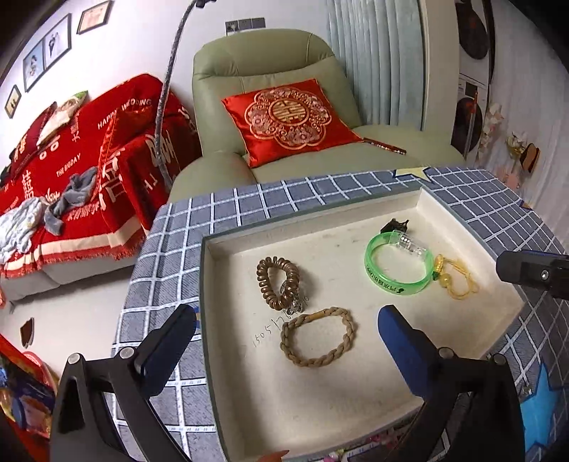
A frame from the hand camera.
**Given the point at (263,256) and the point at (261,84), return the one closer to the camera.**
The point at (263,256).

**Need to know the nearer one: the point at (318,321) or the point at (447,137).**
The point at (318,321).

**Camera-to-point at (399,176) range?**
0.350 m.

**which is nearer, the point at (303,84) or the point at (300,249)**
The point at (300,249).

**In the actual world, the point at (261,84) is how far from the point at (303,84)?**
0.185 m.

